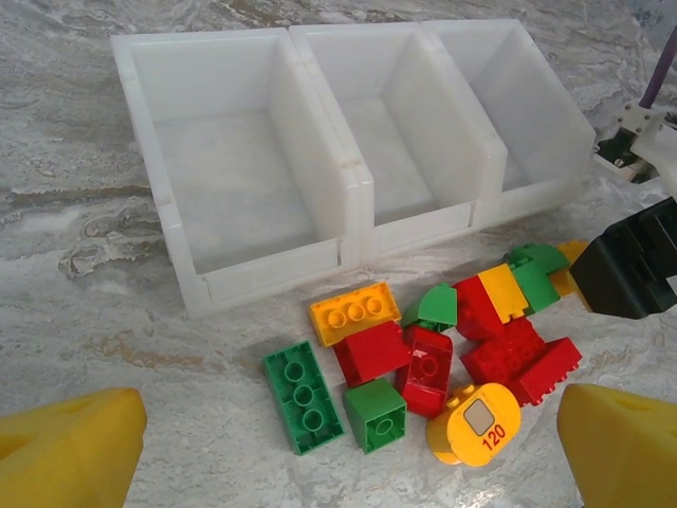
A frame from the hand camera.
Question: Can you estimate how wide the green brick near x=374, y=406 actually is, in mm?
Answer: 39 mm

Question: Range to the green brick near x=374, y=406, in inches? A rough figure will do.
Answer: 10 in

